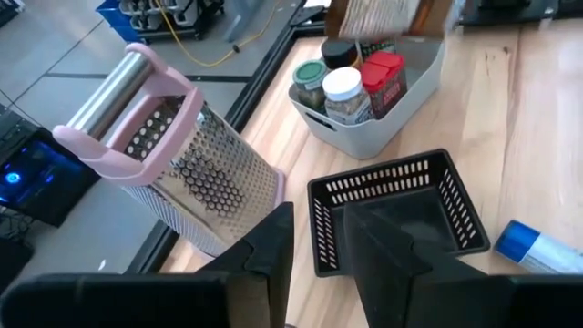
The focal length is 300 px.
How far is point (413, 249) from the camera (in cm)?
6.8
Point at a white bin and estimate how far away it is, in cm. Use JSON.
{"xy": [361, 139], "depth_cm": 36.6}
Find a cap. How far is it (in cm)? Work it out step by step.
Pixel: (519, 236)
Edges: (506, 257), (525, 226)
Apparent size = sqrt((525 - 506)^2 + (257 - 226)^2) = 36 px
Real size: about 3.3 cm
Distance from the camera = focal length * real size / apparent size = 300 * 3.3 / 36 = 27.5 cm
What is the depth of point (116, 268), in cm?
156.2
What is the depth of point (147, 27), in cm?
290.4
